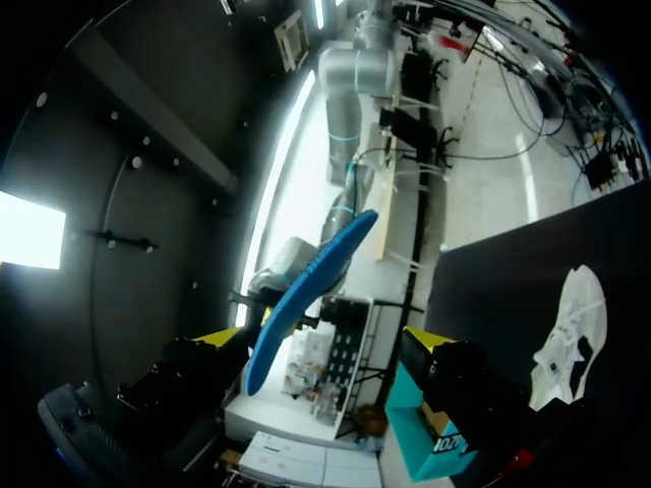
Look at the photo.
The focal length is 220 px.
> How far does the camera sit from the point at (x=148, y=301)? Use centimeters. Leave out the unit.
184.8
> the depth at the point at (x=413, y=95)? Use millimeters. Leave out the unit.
3239
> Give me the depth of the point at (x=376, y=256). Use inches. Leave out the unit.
113.9
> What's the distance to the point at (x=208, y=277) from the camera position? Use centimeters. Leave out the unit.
300.3
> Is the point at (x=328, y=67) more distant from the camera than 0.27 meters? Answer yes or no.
Yes.
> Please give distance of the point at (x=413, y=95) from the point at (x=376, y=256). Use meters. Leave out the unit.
3.407
